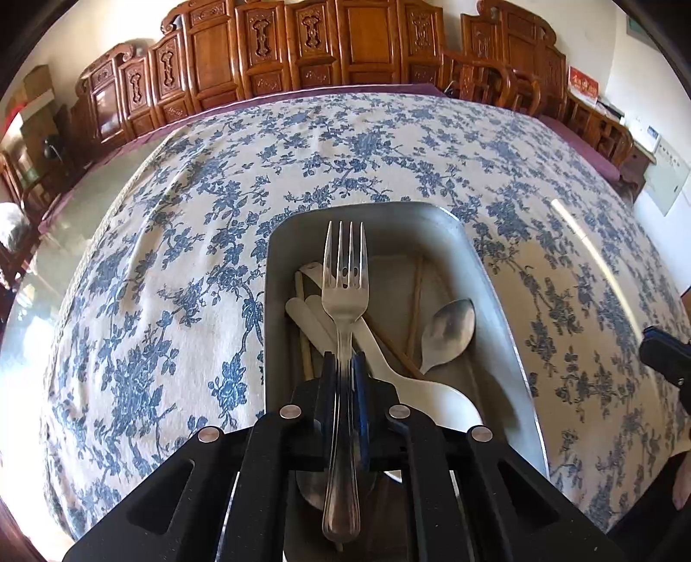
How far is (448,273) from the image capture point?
184 mm

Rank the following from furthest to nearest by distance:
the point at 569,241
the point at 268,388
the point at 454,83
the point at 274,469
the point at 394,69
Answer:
1. the point at 394,69
2. the point at 454,83
3. the point at 569,241
4. the point at 268,388
5. the point at 274,469

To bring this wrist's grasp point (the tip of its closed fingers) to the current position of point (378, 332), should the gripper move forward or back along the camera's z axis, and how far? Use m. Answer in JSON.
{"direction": "forward", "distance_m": 0.043}

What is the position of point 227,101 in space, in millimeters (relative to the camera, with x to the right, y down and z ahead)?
(-545, -890, 902)

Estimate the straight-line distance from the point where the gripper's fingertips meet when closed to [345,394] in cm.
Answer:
2.2

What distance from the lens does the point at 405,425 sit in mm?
73

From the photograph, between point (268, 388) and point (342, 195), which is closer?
point (268, 388)

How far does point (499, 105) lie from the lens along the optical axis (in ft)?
1.821

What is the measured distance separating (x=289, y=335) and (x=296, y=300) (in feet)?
0.084

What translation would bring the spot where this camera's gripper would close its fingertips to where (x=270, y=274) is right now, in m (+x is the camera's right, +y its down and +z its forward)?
(-0.042, -0.046, 0.016)

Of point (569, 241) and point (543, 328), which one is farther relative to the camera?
point (569, 241)

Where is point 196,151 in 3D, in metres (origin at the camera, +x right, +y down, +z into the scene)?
(-0.260, -0.250, 0.364)

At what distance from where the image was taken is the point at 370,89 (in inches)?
33.40

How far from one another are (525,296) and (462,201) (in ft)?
0.402

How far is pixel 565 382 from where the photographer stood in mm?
145

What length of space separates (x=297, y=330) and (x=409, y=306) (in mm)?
80

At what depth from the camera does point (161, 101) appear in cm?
80.6

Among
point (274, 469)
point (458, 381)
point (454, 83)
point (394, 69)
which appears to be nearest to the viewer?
point (274, 469)

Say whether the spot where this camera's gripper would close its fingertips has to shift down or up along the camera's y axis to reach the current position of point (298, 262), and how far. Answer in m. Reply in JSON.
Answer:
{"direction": "up", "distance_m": 0.057}

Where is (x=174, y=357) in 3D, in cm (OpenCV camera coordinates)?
(-13.1, 4.8, 17.0)

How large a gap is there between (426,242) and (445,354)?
3.31 inches

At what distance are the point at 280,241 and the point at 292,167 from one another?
0.591ft

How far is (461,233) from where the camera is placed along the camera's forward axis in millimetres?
155

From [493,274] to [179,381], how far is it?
26.2cm

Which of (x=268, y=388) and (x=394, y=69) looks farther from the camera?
(x=394, y=69)

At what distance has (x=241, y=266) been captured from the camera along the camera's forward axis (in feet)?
0.700

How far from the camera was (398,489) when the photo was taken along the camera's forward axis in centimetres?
12.1
